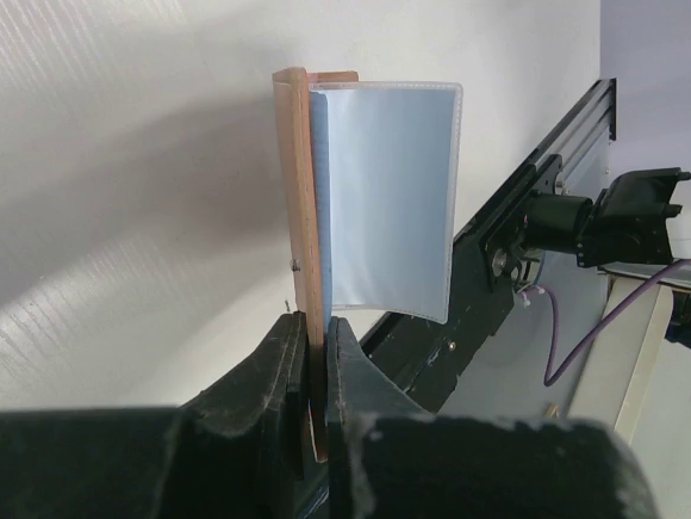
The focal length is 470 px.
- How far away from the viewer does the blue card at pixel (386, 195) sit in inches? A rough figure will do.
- About 5in from the camera.
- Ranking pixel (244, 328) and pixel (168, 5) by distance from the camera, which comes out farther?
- Pixel (244, 328) is further away.
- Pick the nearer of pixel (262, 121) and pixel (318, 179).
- Pixel (318, 179).
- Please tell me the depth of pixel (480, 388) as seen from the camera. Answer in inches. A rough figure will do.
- Maybe 21in.
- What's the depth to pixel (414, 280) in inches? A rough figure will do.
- I'd estimate 5in.
